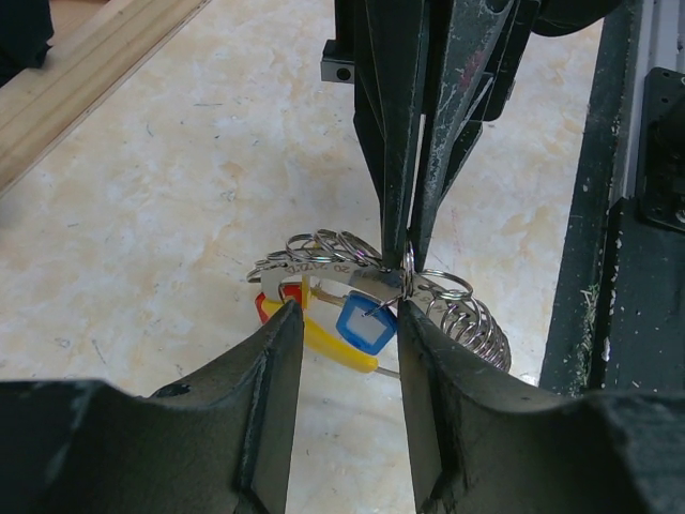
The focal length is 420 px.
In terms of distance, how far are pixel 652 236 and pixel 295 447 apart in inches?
12.89

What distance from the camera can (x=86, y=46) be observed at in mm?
330

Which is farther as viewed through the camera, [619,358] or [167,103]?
[167,103]

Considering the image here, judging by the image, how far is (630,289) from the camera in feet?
1.058

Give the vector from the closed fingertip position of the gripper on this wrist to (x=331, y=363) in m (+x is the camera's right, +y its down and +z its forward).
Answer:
(-0.012, 0.053, 0.134)

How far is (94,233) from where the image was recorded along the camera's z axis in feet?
1.022

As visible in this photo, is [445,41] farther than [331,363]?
No

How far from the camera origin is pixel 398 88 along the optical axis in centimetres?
11.8

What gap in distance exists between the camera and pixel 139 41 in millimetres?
376

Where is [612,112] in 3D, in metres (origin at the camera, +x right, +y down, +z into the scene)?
(0.278, -0.152, 0.434)

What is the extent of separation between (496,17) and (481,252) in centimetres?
23.6

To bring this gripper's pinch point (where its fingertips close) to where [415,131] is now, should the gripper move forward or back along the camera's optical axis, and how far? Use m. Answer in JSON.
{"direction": "back", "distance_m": 0.027}

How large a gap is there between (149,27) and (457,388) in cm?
43.3

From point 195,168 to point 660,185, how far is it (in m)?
0.396

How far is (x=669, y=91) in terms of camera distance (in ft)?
1.352

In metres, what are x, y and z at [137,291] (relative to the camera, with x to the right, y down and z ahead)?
(-0.149, 0.024, 0.295)

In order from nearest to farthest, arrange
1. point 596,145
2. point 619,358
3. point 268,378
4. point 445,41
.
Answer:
point 268,378 < point 445,41 < point 619,358 < point 596,145

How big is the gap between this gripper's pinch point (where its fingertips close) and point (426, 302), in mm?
27

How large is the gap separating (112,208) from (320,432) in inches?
9.04

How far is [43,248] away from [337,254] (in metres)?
0.268

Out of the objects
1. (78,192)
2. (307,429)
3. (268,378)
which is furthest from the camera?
(78,192)

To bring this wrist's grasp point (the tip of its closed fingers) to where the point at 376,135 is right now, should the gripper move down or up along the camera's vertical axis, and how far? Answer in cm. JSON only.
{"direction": "up", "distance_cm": 6.7}

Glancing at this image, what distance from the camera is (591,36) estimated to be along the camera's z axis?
0.460 metres

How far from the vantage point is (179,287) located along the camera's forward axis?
299 millimetres

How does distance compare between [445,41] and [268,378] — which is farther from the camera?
[445,41]

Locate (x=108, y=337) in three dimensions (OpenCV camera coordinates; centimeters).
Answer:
(-16.1, 5.4, 27.9)

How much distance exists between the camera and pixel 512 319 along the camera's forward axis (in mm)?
308
